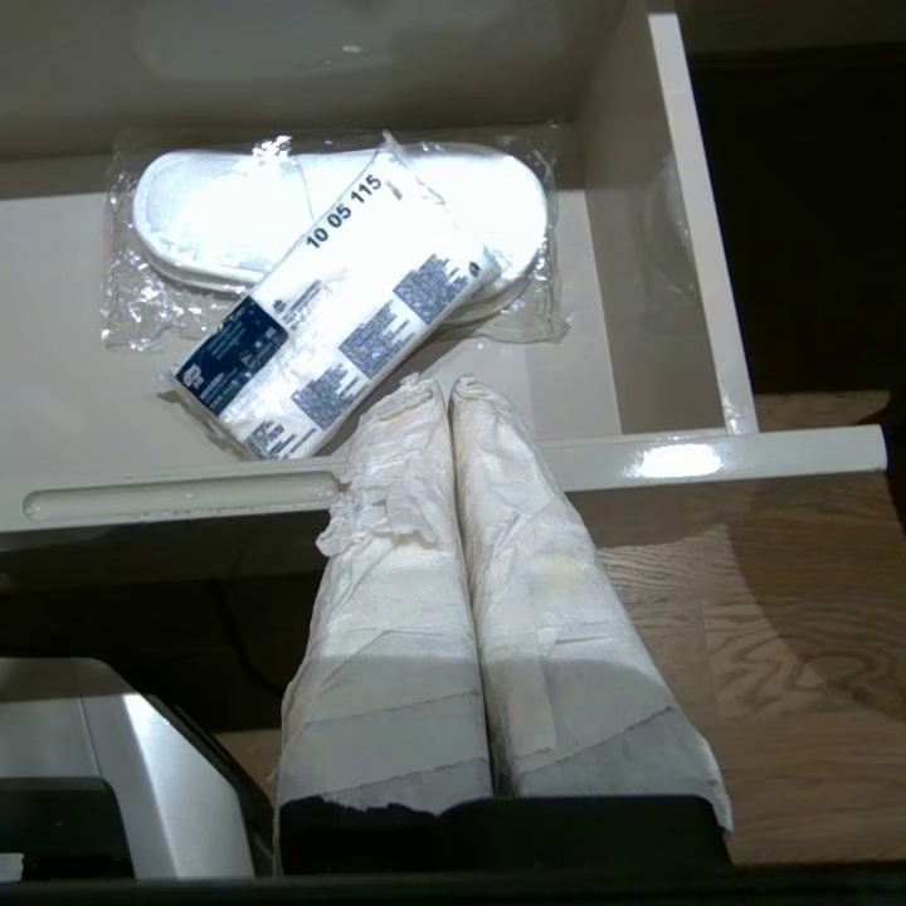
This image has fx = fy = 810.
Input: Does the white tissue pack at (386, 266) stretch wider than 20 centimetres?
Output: no
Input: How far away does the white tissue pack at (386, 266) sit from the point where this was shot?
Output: 48.6 centimetres
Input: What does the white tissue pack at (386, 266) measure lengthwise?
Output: 19.0 centimetres
